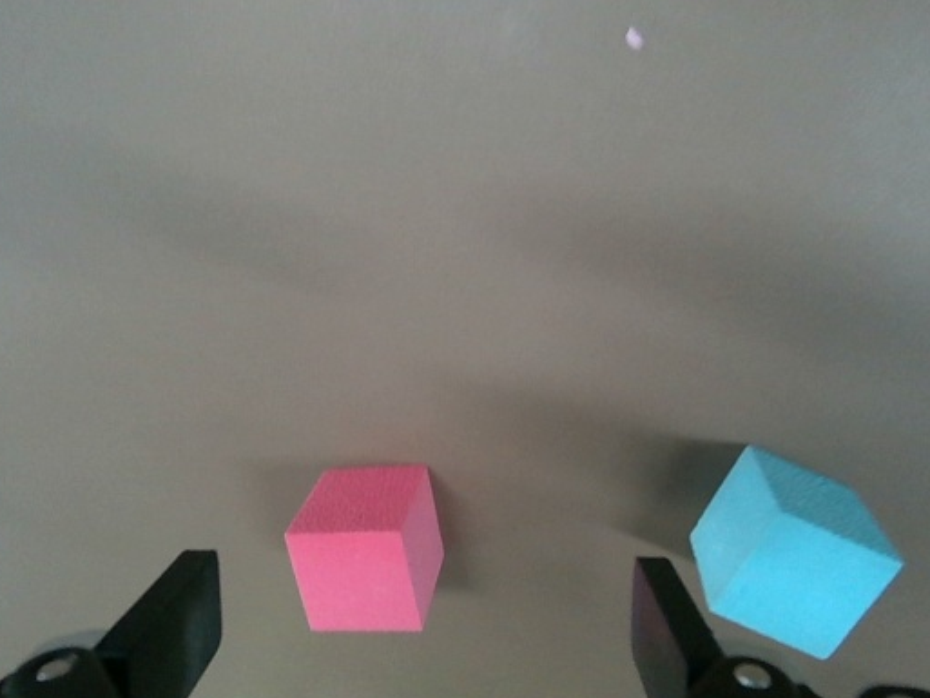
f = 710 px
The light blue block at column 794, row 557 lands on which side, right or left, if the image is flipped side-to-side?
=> Left
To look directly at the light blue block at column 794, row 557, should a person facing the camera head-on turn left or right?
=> Left
